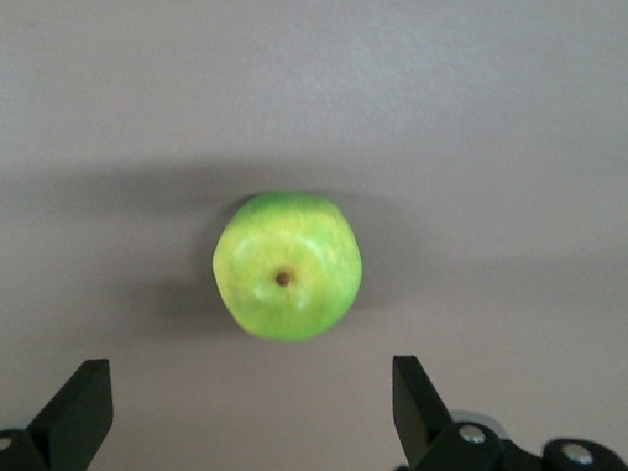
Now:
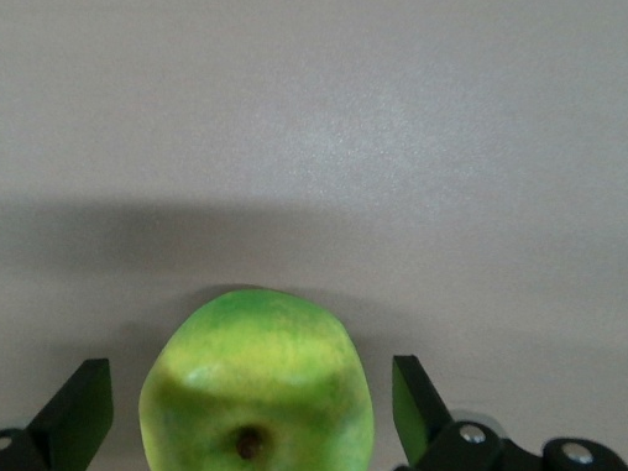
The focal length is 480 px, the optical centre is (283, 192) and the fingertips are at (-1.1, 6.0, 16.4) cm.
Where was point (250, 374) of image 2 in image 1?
[279, 235]
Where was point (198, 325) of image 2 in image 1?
[243, 213]
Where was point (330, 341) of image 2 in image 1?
[327, 213]
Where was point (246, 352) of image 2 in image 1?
[275, 223]
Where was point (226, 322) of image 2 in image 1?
[261, 208]
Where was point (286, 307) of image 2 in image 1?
[297, 197]
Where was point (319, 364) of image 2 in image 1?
[321, 226]
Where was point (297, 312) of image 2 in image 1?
[305, 199]
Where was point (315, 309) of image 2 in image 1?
[318, 197]
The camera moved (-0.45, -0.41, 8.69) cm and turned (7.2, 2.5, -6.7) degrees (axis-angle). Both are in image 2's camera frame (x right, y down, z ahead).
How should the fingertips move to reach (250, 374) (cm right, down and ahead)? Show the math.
Match in image 1: (279, 235)
Lens distortion: small
With the camera's turn undone = (279, 235) rotated by (-7.2, -2.5, 6.7) degrees = (249, 295)
Shift in y = 295 - 374 = -79 px
Pixels from centre = 295 - 192 = 103 px
Depth = (focal length * move down - pixels from centre * move ahead) / shift = (480 * (-0.41) - 103 * 8.69) / (-79) = (-196.8 - 895.07) / (-79) = -1091.87 / (-79) = 13.8 cm
Right of the camera = (x - centre x) * depth / focal length = (250 - 283) * 13.8 / 480 = -0.9 cm
Down from the camera = (y - centre y) * depth / focal length = (374 - 192) * 13.8 / 480 = 5.2 cm
From the fingertips = (right, down, depth) - fingertips = (-0.9, 5.2, 13.8) - (-1.1, 6.0, 16.4) = (0.2, -0.8, -2.6) cm
Between the fingers? yes
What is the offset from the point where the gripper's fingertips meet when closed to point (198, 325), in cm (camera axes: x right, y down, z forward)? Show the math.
Match in image 1: (243, 213)
Lens distortion: small
With the camera's turn undone = (243, 213) rotated by (-7.2, -2.5, 6.7) degrees = (215, 268)
Shift in y = 268 - 325 = -57 px
Pixels from centre = 268 - 192 = 76 px
Depth = (focal length * move down - pixels from centre * move ahead) / shift = (480 * (-0.41) - 76 * 8.69) / (-57) = (-196.8 - 660.44) / (-57) = -857.24 / (-57) = 15.0 cm
Right of the camera = (x - centre x) * depth / focal length = (198 - 283) * 15.0 / 480 = -2.7 cm
Down from the camera = (y - centre y) * depth / focal length = (325 - 192) * 15.0 / 480 = 4.2 cm
From the fingertips = (right, down, depth) - fingertips = (-2.7, 4.2, 15.0) - (-1.1, 6.0, 16.4) = (-1.6, -1.8, -1.4) cm
Between the fingers? no
